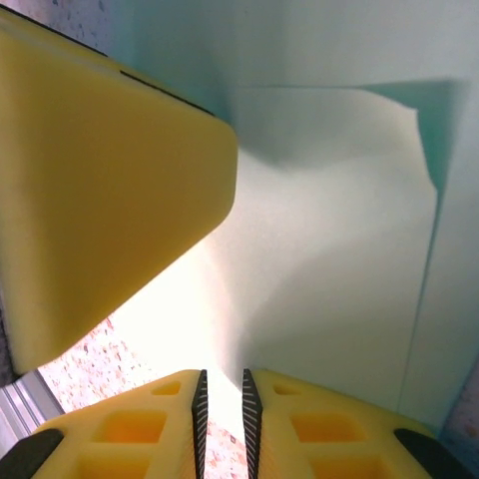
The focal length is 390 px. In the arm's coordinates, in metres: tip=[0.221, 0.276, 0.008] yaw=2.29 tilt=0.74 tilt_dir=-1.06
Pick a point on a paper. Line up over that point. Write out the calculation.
Paper: pixel (339, 230)
Going straight down, the gripper lands at: (240, 378)
Error right in the picture: about 0.023 m
Error up in the picture: about 0.043 m
Picture right, in the arm's axes = (cos(yaw), sin(yaw)) = (cos(2.29), sin(2.29)) = (-0.659, 0.752)
Picture up, in the arm's axes = (-sin(yaw), cos(yaw)) = (-0.752, -0.659)
Move = error right * picture right + error up * picture up = 0.023 * (-0.659, 0.752) + 0.043 * (-0.752, -0.659) = (-0.047, -0.011) m
Goal = tip + move = (0.221, 0.276) + (-0.047, -0.011) = (0.174, 0.265) m
Length of the move = sqrt((-0.047)^2 + (-0.011)^2) = 0.048 m
Lined up before the move (within 0.02 m)? 0.048 >= 0.02, so no
